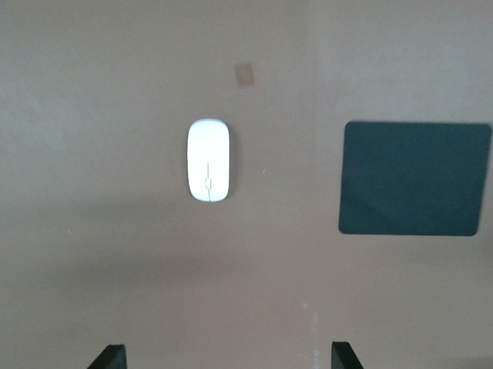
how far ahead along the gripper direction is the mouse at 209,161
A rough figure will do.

I'd say 33 cm.

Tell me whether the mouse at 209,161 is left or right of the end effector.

That's left.

